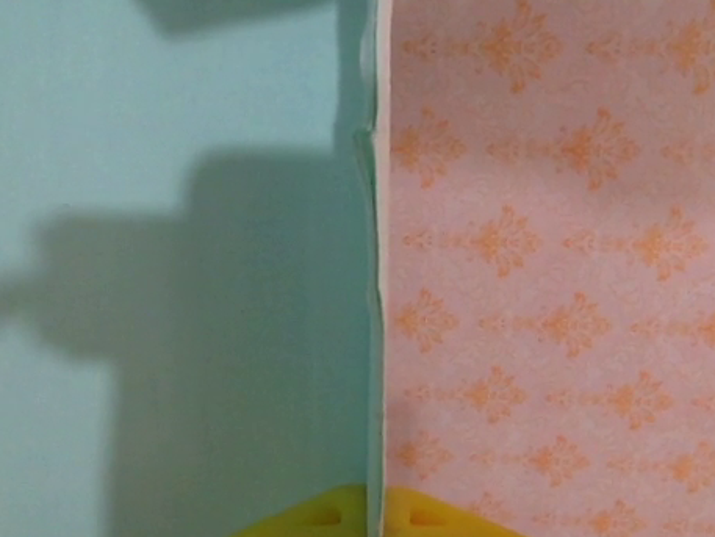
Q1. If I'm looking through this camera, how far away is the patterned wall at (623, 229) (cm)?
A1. 45.6cm.

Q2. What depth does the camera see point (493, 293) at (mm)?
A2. 491mm.

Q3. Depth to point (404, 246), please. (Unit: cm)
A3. 48.3cm.

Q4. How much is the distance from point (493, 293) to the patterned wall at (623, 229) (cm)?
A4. 11.0cm.

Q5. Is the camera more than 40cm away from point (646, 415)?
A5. Yes.

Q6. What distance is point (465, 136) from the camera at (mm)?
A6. 444mm.

